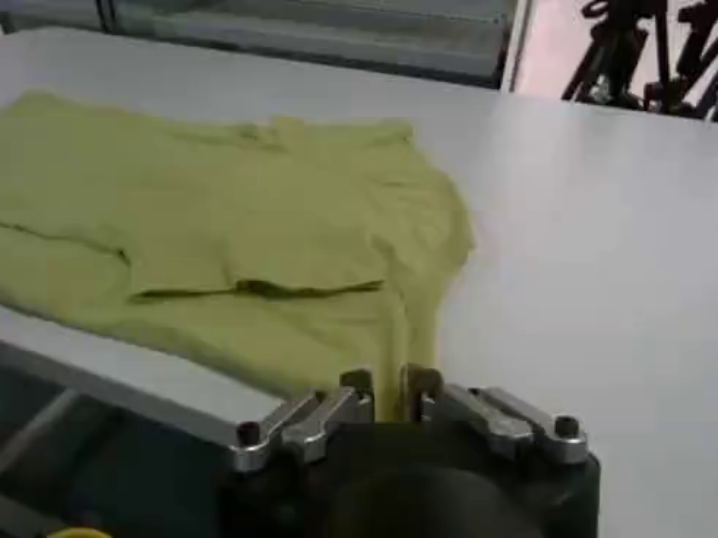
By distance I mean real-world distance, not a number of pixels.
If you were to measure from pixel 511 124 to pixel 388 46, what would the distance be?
67.5 cm

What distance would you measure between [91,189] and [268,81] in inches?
12.90

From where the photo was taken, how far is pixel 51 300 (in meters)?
0.30

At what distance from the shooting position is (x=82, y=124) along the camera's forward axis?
0.51 meters

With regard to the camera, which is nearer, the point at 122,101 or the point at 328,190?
the point at 328,190

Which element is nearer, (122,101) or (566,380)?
(566,380)

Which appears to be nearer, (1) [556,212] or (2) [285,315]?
(2) [285,315]

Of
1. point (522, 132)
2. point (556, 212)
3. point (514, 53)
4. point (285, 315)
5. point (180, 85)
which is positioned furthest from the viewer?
point (514, 53)

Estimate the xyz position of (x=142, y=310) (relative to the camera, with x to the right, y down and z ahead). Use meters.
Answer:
(-0.127, 0.025, 0.290)

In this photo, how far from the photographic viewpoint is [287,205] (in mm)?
389

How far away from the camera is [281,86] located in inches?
25.26

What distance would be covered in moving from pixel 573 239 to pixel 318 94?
392mm

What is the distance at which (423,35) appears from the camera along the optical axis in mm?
1206

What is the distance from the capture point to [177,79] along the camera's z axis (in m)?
0.66

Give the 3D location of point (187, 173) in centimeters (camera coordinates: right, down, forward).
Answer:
(-14.9, -8.4, 43.2)

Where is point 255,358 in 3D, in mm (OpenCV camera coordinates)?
(-54, 47, 257)

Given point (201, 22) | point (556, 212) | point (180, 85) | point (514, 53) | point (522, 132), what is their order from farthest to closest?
point (201, 22) → point (514, 53) → point (180, 85) → point (522, 132) → point (556, 212)

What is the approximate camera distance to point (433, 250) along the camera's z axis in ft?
1.12

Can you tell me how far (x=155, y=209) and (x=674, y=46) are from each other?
1.25 meters

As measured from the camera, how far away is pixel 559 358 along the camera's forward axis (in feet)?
0.86

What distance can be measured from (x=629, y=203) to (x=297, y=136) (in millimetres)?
320

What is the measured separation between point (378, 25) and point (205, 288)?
118.5 cm

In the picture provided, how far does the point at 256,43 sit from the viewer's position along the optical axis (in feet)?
4.00
